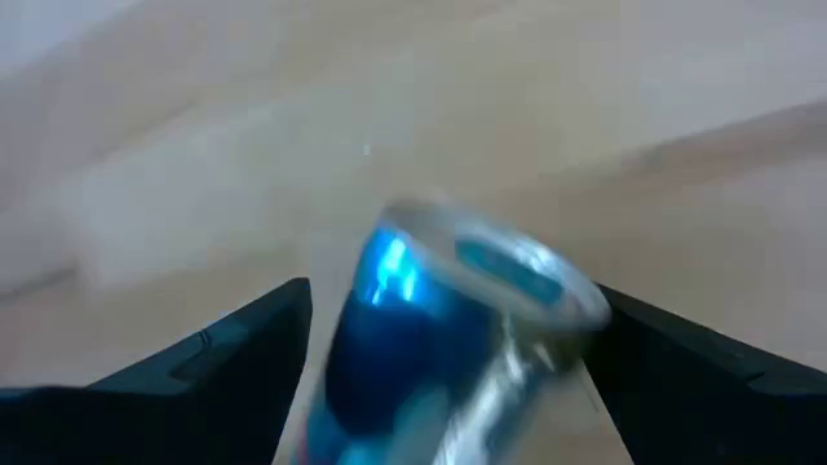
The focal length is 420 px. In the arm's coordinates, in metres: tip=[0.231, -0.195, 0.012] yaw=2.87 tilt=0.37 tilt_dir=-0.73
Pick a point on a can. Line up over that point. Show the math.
Can: pixel (439, 337)
Where the gripper would land: (452, 302)
Error right in the image ≈ 0.005 m, after correcting for the viewing angle (in raw pixels, the point is left of the landing spot)
Error up in the image ≈ 0.002 m
Image right, in the arm's axes = (cos(yaw), sin(yaw)) = (cos(2.87), sin(2.87)) = (-0.963, 0.268)
Image up, in the arm's axes = (-sin(yaw), cos(yaw)) = (-0.268, -0.963)
Move = error right × image right + error up × image up = 0.005 × (-0.963, 0.268) + 0.002 × (-0.268, -0.963) = (-0.005, -0.001) m
New position = tip + move = (0.231, -0.195) + (-0.005, -0.001) = (0.226, -0.196) m
Distance to move = √((-0.005)² + (-0.001)²) = 0.005 m
Lined up to begin with (within 0.02 m)? 0.005 < 0.02, so yes
